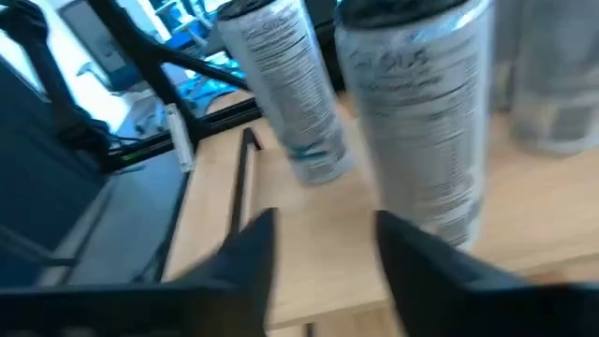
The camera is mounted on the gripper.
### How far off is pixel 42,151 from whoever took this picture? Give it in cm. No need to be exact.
Approx. 221 centimetres

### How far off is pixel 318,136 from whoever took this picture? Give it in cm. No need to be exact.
Approx. 24 centimetres

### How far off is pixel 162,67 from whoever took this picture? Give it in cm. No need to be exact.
Approx. 62 centimetres

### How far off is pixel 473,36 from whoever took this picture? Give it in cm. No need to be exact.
Approx. 10 centimetres

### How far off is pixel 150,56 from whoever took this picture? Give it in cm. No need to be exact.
Approx. 59 centimetres

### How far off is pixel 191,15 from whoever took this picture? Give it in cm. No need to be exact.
Approx. 281 centimetres

